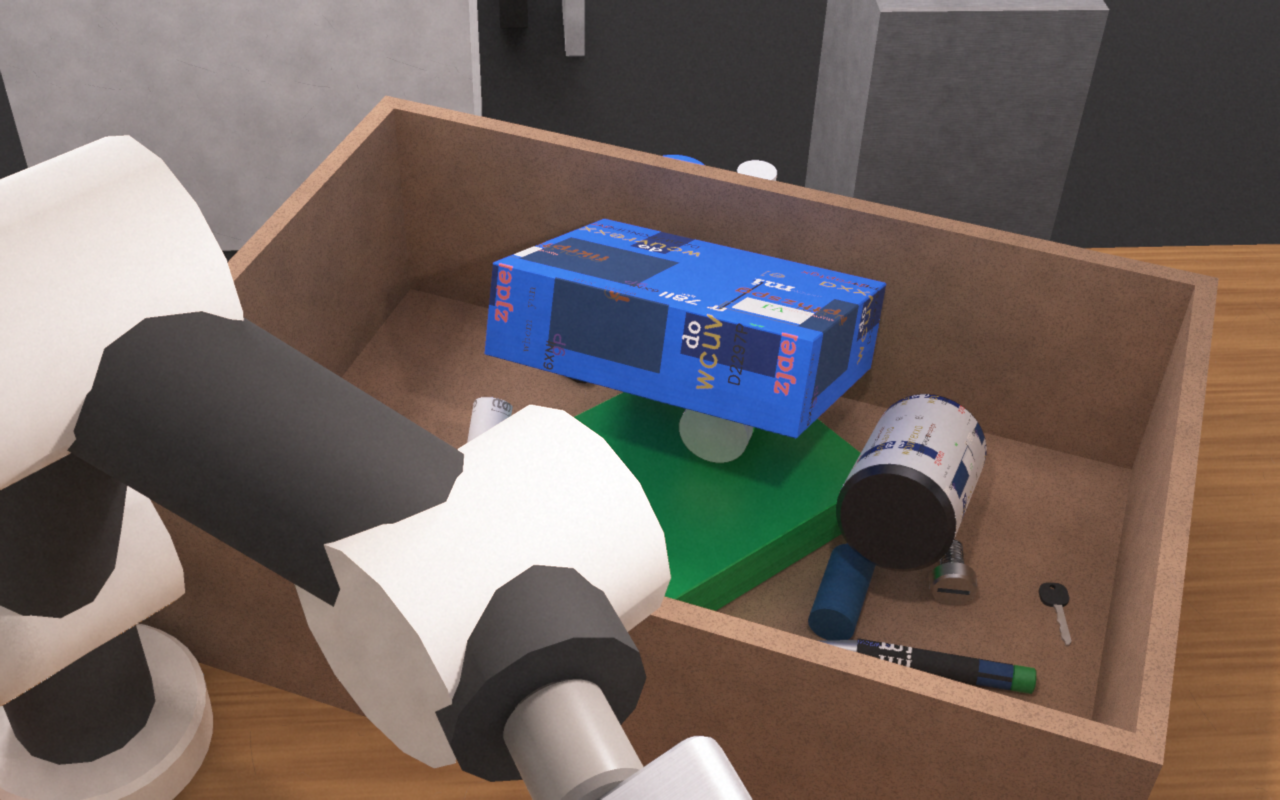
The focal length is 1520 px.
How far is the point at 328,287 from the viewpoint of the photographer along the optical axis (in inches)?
42.58

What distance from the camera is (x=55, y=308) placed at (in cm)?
52.9

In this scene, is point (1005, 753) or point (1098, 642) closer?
point (1005, 753)

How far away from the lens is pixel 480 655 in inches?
21.30

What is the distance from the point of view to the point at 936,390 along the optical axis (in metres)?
1.105

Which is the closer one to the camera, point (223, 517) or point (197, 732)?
point (223, 517)

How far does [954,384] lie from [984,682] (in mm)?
247

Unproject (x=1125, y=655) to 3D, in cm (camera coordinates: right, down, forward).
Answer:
(26.8, 14.1, 83.6)

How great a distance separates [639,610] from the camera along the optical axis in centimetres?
61.2

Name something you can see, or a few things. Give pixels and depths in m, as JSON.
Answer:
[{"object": "marker", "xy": [948, 665], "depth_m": 0.934}, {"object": "box", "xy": [686, 323], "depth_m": 0.886}]

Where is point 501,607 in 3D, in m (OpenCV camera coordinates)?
(-0.050, 0.075, 0.550)

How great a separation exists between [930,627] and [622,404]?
261 mm

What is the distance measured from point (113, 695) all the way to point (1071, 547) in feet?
2.031

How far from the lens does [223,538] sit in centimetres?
57.5

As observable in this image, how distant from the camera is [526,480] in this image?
582 millimetres

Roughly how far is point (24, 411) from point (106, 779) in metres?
0.379

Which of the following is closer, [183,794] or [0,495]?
[0,495]

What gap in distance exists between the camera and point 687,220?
1.085m
